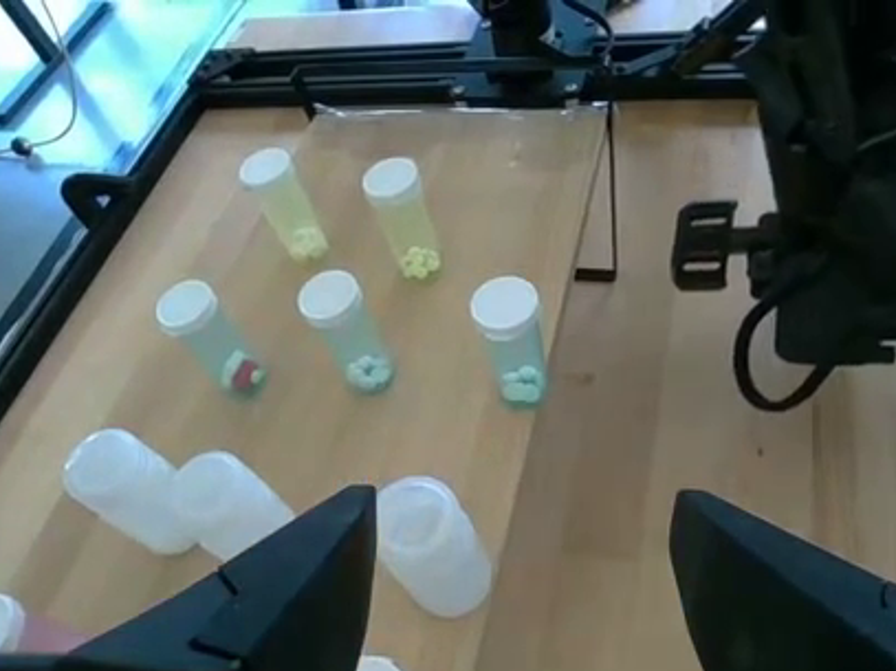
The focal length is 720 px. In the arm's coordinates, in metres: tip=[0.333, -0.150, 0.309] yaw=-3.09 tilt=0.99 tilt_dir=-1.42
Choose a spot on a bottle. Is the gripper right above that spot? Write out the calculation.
Bottle: pixel (331, 295)
Going straight down, the gripper lands: below the picture
Gap right in the picture: about -0.082 m
Gap up in the picture: about 0.162 m
Picture right, in the arm's axes = (cos(yaw), sin(yaw)) = (cos(-3.09), sin(-3.09)) = (-0.999, -0.052)
Picture up, in the arm's axes = (-sin(yaw), cos(yaw)) = (0.052, -0.999)
Move = gap right * picture right + gap up * picture up = -0.082 * (-0.999, -0.052) + 0.162 * (0.052, -0.999) = (0.090, -0.158) m
New position = tip + move = (0.333, -0.150) + (0.090, -0.158) = (0.423, -0.308) m
Length of the move = sqrt(0.090^2 + (-0.158)^2) = 0.182 m
Lined up (within 0.02 m)? 0.182 >= 0.02, so no
